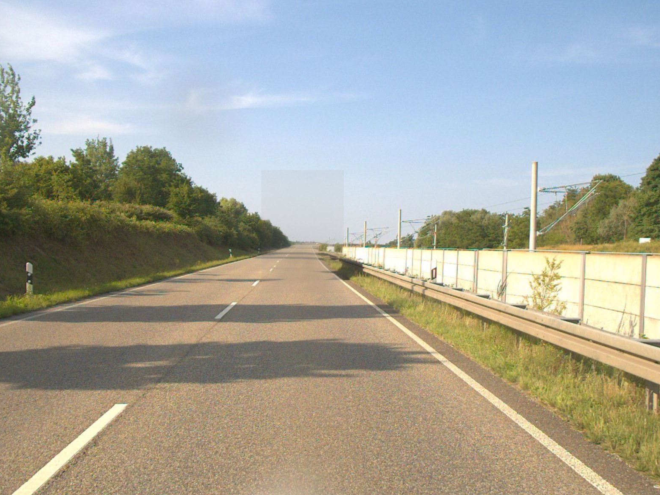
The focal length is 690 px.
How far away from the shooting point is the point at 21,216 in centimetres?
2496

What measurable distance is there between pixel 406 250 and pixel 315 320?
6157 centimetres

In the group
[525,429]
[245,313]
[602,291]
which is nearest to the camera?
[525,429]

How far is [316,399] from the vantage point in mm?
6912

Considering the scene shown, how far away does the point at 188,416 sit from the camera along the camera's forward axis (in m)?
6.26

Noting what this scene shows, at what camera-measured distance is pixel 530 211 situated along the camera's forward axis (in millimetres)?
35724

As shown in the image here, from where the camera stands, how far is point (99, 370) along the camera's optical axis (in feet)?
27.1

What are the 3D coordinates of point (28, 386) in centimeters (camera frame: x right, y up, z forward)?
(-321, -141, 723)

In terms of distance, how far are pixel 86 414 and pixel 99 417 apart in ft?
0.50

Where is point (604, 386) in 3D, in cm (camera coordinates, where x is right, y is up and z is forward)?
(288, -138, 726)

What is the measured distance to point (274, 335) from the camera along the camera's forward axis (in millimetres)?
11764

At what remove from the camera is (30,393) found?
273 inches

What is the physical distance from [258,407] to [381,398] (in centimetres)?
130

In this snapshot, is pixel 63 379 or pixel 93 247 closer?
pixel 63 379

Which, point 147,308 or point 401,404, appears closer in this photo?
point 401,404

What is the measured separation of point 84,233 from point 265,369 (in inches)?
1017

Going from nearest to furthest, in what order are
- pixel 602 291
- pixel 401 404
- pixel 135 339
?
1. pixel 401 404
2. pixel 135 339
3. pixel 602 291

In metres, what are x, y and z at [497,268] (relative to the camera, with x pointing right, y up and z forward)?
(8.47, -1.01, 34.86)

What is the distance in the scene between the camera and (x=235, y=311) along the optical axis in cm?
1607

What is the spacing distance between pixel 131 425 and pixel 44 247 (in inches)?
945

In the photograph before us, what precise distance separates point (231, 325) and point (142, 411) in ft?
22.6

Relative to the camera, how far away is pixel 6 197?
81.6 feet

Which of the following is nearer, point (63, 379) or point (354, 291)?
point (63, 379)
